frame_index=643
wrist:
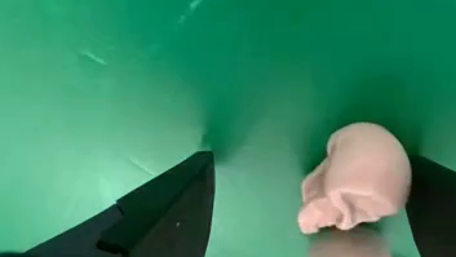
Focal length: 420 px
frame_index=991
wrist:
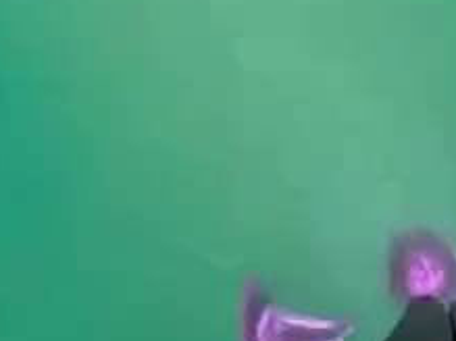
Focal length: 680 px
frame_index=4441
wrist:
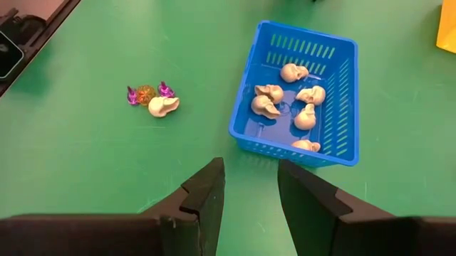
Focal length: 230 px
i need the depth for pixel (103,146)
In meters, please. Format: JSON {"result_m": 0.247}
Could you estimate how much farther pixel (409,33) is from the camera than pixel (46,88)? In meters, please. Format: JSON {"result_m": 0.076}
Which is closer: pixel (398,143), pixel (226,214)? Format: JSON {"result": "pixel (226,214)"}
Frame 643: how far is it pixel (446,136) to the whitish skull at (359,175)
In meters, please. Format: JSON {"result_m": 0.023}
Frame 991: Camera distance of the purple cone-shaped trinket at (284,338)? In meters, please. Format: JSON {"result_m": 0.138}
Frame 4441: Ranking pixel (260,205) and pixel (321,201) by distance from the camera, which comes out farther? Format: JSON {"result": "pixel (260,205)"}
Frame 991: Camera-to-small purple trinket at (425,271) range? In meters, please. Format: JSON {"result_m": 0.136}
